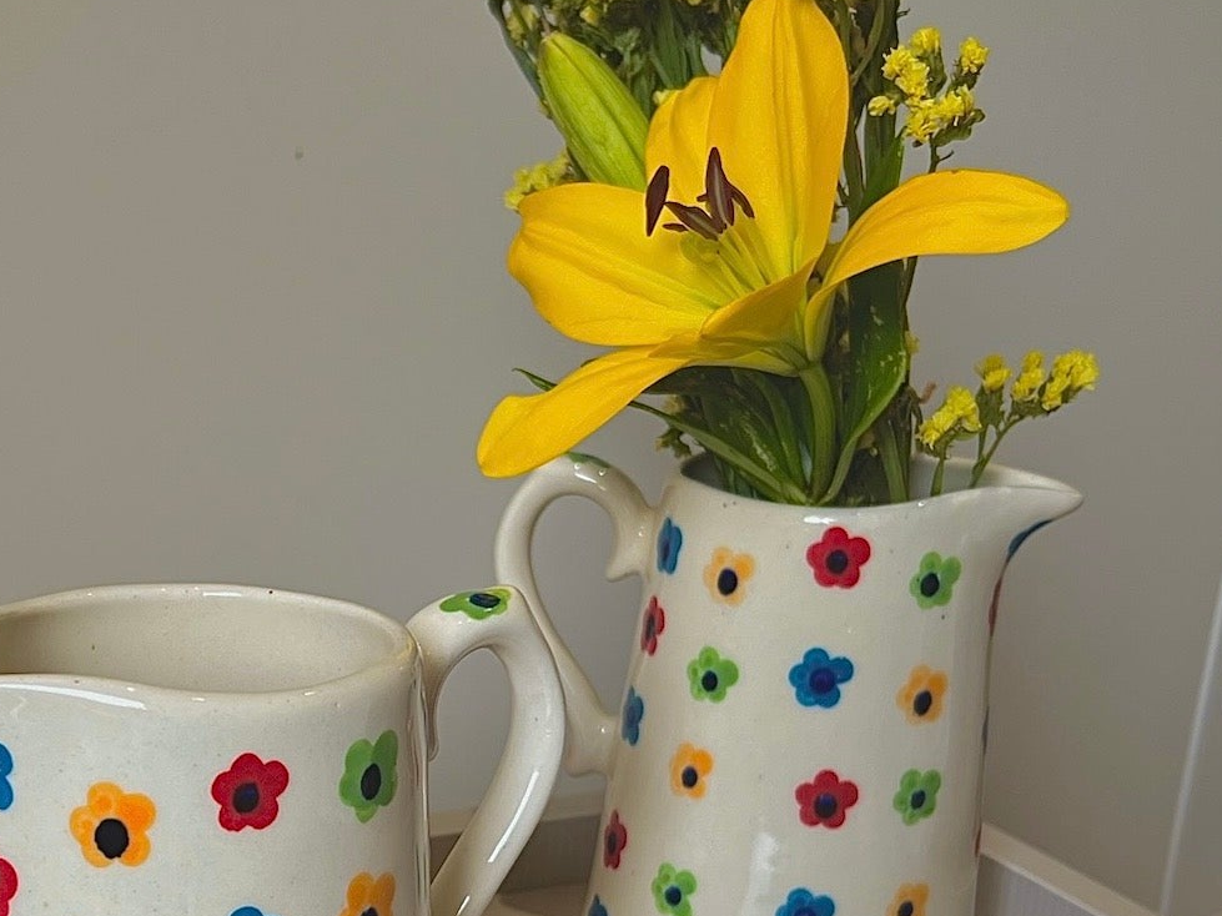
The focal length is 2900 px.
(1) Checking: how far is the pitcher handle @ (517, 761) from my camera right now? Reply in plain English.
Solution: That's 55.9 centimeters.
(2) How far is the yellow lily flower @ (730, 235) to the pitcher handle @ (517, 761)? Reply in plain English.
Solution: About 12.5 centimeters apart.
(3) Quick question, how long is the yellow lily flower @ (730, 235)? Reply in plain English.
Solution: 12.7 centimeters, roughly.
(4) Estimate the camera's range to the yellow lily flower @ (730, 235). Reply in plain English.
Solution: The depth is 60.1 centimeters.
